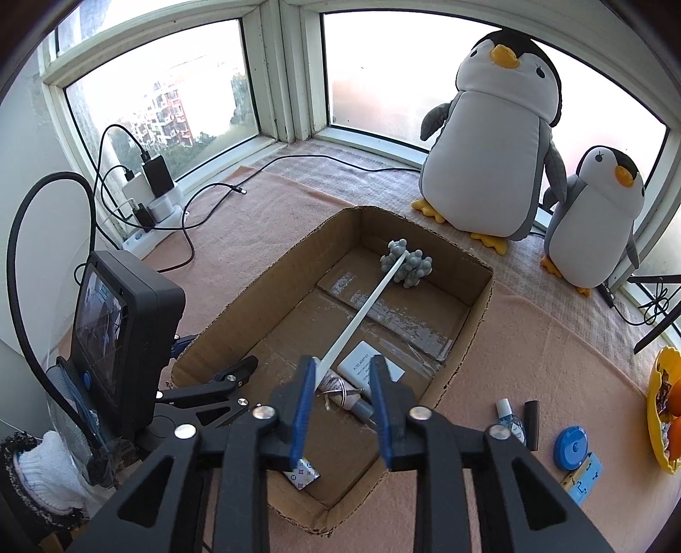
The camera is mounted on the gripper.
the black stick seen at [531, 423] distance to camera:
0.179 meters.
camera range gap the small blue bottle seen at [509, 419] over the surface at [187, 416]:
0.058 meters.
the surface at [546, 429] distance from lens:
0.182 meters.
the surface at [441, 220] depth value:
0.344 meters.
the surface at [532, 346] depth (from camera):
0.236 meters.
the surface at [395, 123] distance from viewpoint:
0.426 meters.
